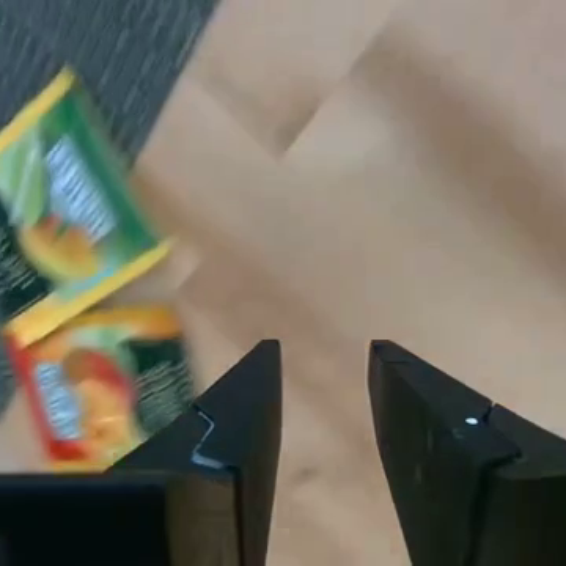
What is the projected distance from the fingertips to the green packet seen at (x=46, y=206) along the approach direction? 73 mm ahead.
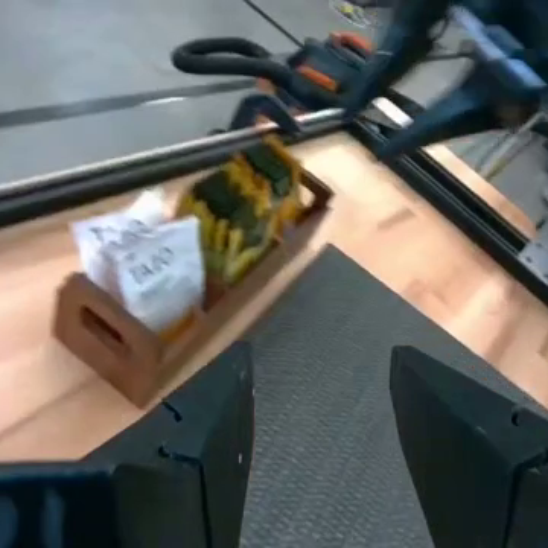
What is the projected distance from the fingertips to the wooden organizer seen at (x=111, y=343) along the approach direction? 165 mm ahead.
